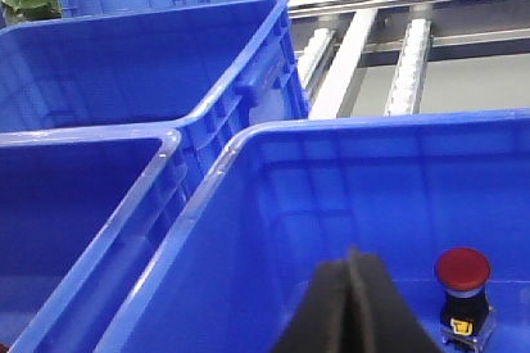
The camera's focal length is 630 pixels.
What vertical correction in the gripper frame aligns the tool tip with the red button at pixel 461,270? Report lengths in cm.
In gripper coordinates, the vertical correction needed to align with the red button at pixel 461,270 is 17.2 cm down.
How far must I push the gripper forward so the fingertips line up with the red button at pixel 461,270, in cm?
Projected onto the approach axis, the distance from the fingertips to the red button at pixel 461,270 comes to 27.8 cm.
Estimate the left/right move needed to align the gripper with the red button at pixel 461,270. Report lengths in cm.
The lateral offset of the red button at pixel 461,270 from the gripper fingertips is 8.5 cm right.
